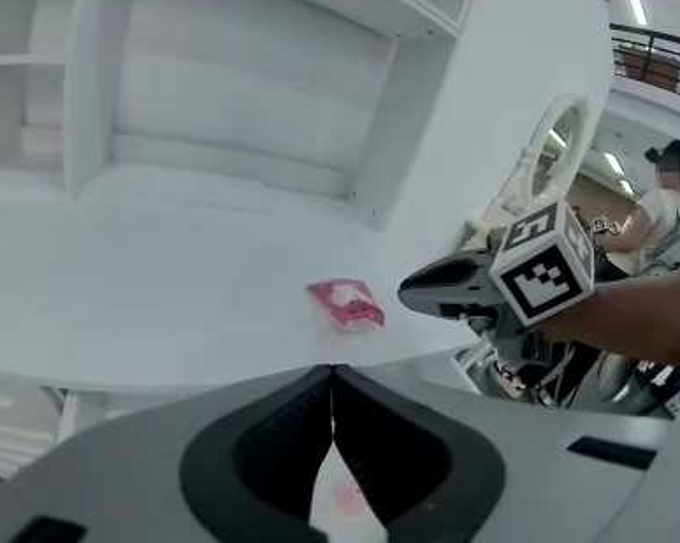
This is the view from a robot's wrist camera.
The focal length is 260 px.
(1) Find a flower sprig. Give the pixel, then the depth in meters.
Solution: I don't see a flower sprig.
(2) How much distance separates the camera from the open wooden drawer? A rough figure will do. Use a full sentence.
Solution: The camera can't see the open wooden drawer from here.
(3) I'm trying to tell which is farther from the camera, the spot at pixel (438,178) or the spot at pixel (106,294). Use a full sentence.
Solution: Seen from the camera, of the spot at pixel (438,178) and the spot at pixel (106,294) the further one is the spot at pixel (438,178).
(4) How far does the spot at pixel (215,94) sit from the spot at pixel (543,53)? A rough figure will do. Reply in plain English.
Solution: Straight-line distance, the spot at pixel (543,53) to the spot at pixel (215,94): 1.35 meters.
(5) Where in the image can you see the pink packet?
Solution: (347,299)
